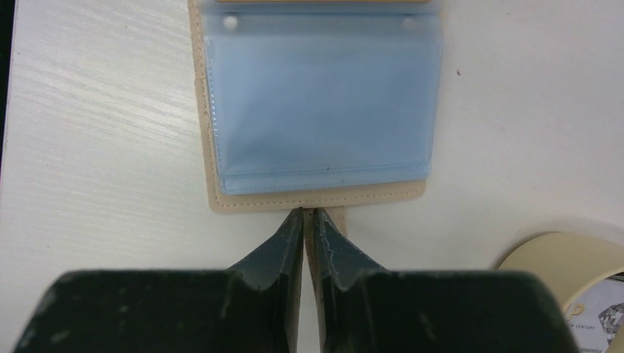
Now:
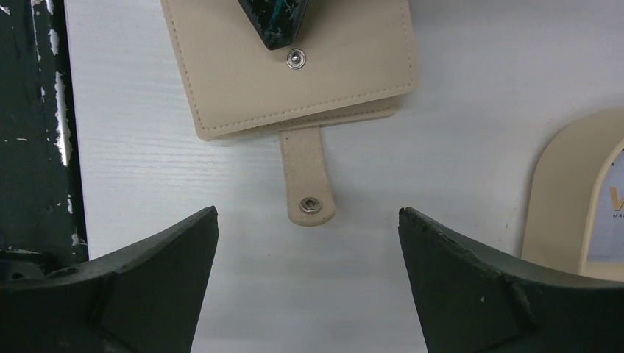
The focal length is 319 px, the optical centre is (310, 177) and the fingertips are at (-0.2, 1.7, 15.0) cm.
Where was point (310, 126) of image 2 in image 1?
[335, 206]
